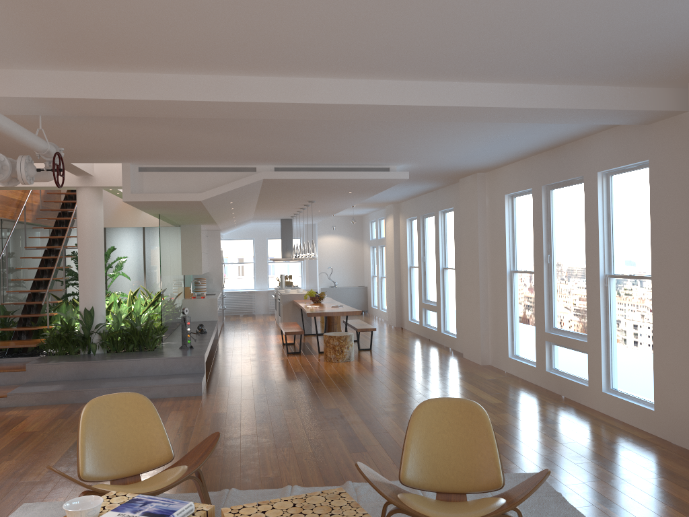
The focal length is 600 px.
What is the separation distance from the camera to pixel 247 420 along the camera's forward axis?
19.1 ft

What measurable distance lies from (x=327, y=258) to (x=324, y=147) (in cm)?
1066

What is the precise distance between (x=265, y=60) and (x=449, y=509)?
276cm

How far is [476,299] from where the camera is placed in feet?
28.0

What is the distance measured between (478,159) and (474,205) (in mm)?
1365

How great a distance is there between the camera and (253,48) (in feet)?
11.4

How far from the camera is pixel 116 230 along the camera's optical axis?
1209 cm

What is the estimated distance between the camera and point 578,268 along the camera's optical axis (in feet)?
20.6

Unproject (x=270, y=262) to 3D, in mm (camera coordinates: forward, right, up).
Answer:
(17104, -2112, -106)

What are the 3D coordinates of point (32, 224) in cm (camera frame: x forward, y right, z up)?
(1050, -549, 60)

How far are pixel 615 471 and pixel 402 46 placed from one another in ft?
10.7

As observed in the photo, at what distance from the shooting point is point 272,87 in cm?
403

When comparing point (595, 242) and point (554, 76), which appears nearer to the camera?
point (554, 76)

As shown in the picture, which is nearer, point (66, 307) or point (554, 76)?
point (554, 76)

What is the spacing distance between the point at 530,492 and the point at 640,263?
3.35m

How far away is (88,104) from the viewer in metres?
3.96

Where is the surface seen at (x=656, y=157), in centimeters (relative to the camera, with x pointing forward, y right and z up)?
(495, 259, 84)

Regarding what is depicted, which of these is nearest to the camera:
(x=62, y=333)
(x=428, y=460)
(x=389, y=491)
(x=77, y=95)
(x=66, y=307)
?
(x=389, y=491)

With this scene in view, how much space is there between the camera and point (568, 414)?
576 centimetres

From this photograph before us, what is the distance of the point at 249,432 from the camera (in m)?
5.41

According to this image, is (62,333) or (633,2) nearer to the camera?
(633,2)

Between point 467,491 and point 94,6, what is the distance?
122 inches

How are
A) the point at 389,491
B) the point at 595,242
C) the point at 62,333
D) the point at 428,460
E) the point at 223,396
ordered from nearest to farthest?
1. the point at 389,491
2. the point at 428,460
3. the point at 595,242
4. the point at 223,396
5. the point at 62,333
